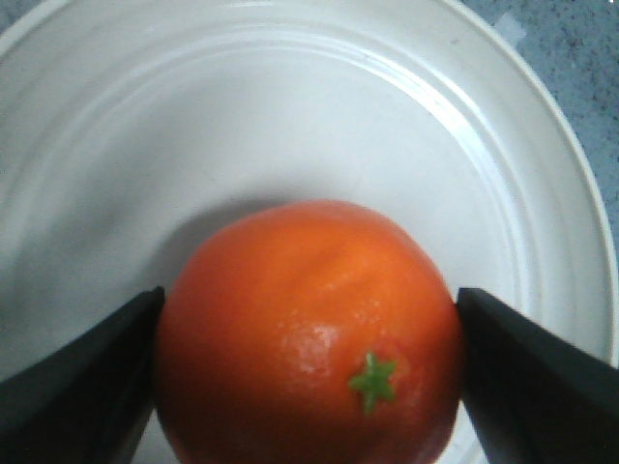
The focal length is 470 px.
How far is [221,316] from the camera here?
0.086 metres

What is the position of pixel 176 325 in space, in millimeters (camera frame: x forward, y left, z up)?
(92, 26, -22)

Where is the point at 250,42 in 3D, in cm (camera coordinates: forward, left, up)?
(15.0, 1.9, 5.3)

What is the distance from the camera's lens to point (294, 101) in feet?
0.519

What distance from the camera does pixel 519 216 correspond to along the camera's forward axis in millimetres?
172

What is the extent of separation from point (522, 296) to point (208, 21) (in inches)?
5.49

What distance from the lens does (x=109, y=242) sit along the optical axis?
13.4 centimetres

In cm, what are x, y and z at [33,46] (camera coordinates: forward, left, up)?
(11.4, 6.6, 3.9)

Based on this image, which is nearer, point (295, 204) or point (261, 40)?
point (295, 204)

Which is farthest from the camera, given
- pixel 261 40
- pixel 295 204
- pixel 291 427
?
pixel 261 40

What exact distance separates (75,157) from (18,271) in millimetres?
34

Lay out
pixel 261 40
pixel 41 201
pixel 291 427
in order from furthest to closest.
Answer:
1. pixel 261 40
2. pixel 41 201
3. pixel 291 427

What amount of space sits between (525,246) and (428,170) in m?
0.044

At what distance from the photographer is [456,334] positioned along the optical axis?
9.8 cm

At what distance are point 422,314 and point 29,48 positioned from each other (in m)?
0.108

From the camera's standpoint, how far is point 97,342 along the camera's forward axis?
0.272 feet

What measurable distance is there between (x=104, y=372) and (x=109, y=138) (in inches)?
3.08

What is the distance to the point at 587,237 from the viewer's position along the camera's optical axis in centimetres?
16.1

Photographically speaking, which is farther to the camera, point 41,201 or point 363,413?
point 41,201

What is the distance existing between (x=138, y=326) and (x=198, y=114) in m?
0.075

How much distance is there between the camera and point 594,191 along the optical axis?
15.9 centimetres

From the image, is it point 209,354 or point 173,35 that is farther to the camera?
point 173,35

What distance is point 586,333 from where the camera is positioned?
159 mm
